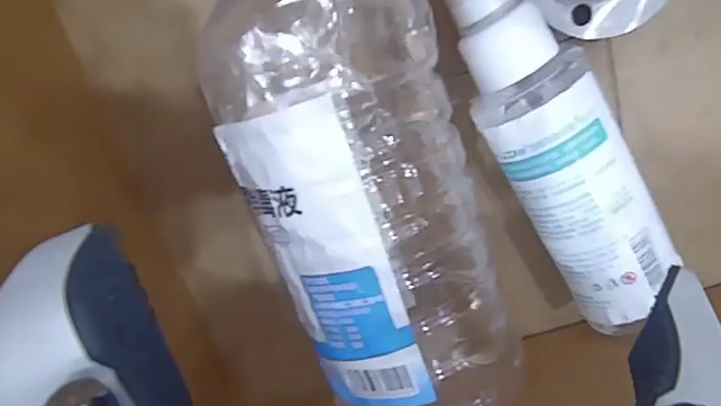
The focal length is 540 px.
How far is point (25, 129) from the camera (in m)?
0.151
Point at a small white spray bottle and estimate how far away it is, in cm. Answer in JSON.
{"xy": [541, 110], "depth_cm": 15.5}
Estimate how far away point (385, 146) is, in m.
0.146
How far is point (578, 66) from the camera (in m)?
0.159
